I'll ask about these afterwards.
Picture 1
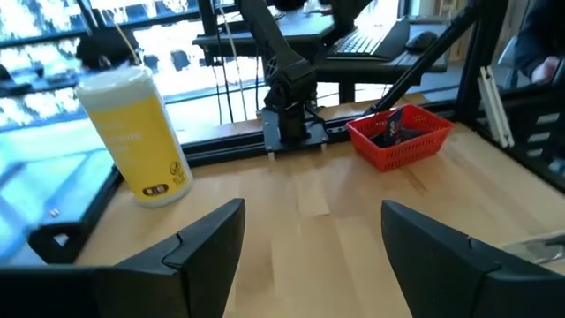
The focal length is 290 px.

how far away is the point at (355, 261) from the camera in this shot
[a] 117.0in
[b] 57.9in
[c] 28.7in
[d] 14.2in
[d]
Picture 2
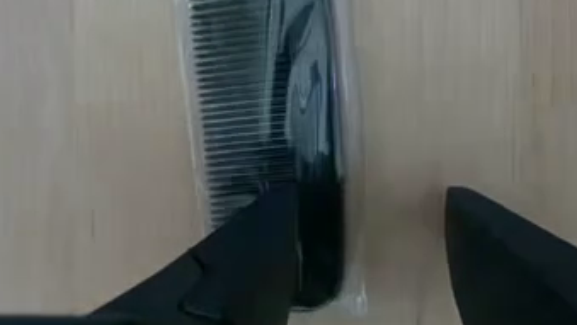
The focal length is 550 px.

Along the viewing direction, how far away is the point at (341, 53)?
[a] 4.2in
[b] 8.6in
[a]
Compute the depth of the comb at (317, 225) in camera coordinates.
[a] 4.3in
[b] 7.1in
[a]
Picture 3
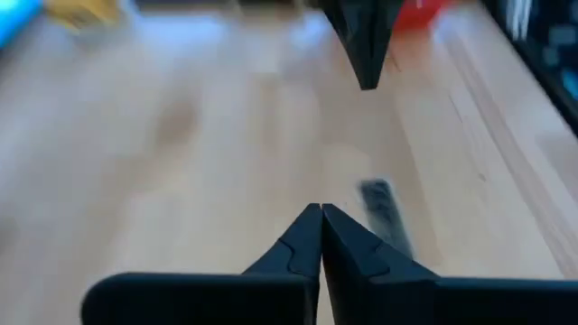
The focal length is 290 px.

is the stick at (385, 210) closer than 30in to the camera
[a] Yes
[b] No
[a]
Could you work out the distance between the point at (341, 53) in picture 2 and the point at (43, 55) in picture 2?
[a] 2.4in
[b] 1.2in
[a]
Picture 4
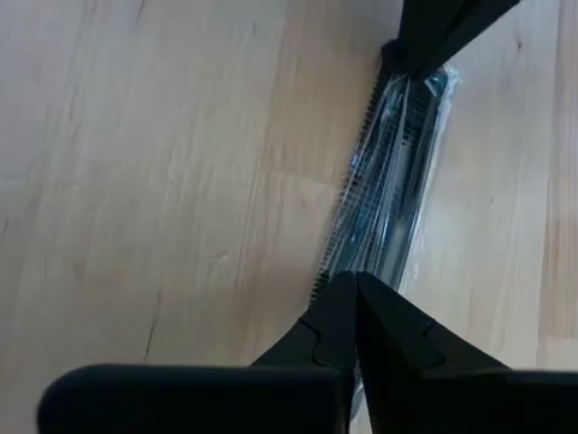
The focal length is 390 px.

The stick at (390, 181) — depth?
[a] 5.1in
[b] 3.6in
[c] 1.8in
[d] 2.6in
[a]
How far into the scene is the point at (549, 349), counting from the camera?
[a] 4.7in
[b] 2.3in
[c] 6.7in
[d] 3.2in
[c]
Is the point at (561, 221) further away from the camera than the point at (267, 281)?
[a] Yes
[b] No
[a]
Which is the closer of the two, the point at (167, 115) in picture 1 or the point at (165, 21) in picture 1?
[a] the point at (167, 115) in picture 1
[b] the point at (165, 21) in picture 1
[a]
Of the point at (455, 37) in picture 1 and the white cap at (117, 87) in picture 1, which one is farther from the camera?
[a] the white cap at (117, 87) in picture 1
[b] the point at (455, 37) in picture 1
[b]
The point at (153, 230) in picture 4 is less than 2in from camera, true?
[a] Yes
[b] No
[b]
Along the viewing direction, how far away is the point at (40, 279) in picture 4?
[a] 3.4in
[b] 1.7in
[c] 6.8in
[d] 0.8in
[a]
